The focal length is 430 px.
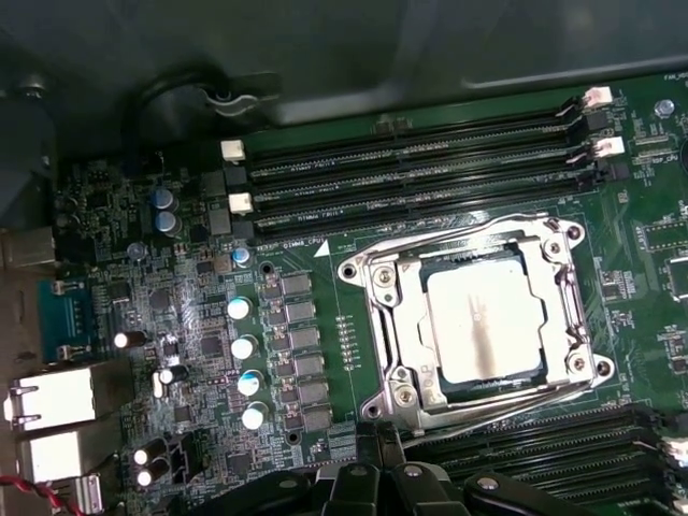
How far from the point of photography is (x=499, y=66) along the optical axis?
0.529ft

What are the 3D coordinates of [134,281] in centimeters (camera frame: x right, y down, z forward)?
(-8.2, 0.7, 16.8)

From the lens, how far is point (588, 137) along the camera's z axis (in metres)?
0.168

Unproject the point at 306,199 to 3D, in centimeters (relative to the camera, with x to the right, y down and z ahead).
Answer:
(-1.4, -2.6, 17.1)

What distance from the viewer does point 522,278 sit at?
0.165 metres

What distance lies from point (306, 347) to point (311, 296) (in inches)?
0.79

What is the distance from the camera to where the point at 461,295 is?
0.164 meters

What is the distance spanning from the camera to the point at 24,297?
0.147m

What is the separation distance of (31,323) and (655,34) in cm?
24.9

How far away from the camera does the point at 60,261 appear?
5.79 inches

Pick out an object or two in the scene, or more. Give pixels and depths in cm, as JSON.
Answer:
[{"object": "green motherboard", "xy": [324, 324], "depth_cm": 16.8}]

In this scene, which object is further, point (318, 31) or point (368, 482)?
point (318, 31)

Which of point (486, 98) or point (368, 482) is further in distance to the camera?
point (486, 98)

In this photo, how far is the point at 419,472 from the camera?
0.105m

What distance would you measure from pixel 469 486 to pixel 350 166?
120 millimetres

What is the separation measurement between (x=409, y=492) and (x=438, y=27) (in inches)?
5.18

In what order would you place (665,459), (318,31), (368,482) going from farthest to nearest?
(665,459), (318,31), (368,482)

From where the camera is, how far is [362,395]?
0.545 feet
